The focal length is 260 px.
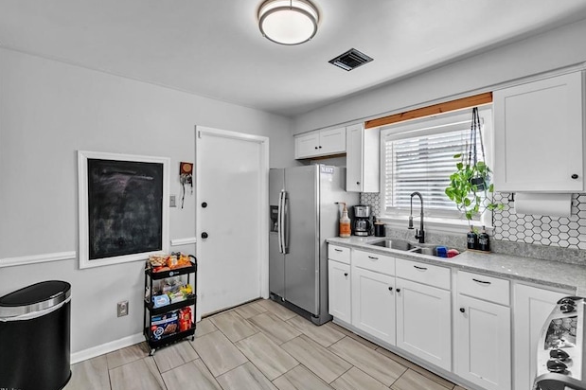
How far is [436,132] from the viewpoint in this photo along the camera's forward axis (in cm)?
271

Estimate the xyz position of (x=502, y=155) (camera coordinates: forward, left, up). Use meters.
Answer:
(1.98, -1.57, 0.29)

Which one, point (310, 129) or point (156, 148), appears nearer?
point (156, 148)

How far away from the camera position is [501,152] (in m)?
1.99

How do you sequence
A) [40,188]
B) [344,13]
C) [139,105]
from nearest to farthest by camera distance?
1. [344,13]
2. [40,188]
3. [139,105]

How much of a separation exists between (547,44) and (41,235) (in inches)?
158

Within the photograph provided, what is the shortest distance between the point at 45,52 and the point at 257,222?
2568 mm

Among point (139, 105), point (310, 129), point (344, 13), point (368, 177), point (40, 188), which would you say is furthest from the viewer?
point (310, 129)

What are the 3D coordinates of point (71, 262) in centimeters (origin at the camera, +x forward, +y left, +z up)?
(223, 187, -57)

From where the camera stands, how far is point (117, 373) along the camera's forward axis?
2.09 m

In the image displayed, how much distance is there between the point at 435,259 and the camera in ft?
6.68

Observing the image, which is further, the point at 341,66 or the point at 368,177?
the point at 368,177

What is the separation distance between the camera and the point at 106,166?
236 cm

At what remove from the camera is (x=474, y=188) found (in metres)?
2.27

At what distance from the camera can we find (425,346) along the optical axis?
2.10m

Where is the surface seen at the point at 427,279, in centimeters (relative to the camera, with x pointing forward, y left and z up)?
(209, -106, -67)

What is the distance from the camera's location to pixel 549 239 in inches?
78.6

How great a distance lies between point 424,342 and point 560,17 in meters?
2.42

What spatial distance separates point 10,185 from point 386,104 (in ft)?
10.9

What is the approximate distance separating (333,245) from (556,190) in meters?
1.81

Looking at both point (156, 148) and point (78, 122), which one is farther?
point (156, 148)

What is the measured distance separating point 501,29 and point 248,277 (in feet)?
11.2

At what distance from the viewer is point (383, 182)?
3.14 m
